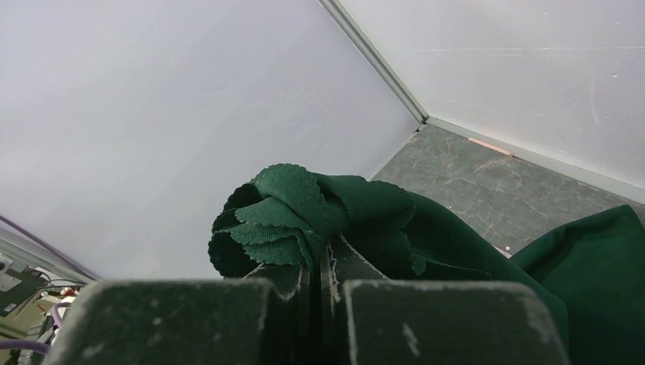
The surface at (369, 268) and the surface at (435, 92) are 79.9 cm apart.
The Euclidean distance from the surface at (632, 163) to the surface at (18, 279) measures 144.0 cm.
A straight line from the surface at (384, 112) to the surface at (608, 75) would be 63.6 cm long.
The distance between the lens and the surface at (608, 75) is 36.2 cm.
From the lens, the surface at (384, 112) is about 97.8 cm away.
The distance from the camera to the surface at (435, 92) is 79.8 cm.
